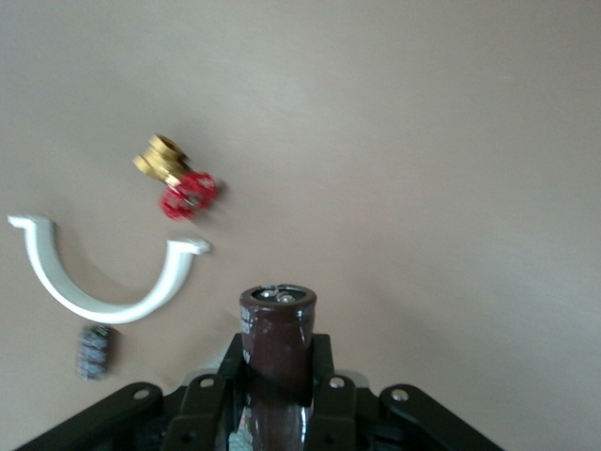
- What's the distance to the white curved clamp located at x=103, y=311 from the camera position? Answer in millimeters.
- 360 millimeters.
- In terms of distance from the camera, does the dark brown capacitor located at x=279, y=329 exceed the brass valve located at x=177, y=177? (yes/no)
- No.
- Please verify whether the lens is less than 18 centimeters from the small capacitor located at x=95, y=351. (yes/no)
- No.
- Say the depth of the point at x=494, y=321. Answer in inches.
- 12.4 inches.
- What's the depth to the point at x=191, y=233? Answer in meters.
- 0.350 meters.
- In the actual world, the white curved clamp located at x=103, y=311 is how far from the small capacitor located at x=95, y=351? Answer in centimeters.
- 4.1 centimeters.
